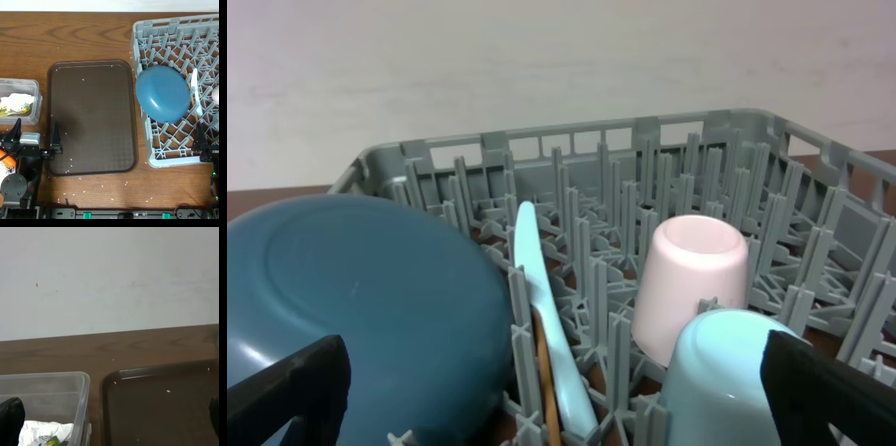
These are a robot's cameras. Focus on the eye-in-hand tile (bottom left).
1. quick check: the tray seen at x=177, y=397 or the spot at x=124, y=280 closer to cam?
The tray seen at x=177, y=397.
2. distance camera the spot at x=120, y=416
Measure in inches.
12.6 inches.
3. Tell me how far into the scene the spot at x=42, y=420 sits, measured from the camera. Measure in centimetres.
32.4 centimetres.
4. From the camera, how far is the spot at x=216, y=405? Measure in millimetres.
88 millimetres.
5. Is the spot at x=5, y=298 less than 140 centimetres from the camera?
Yes.
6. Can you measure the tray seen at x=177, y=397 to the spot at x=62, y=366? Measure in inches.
10.7 inches.
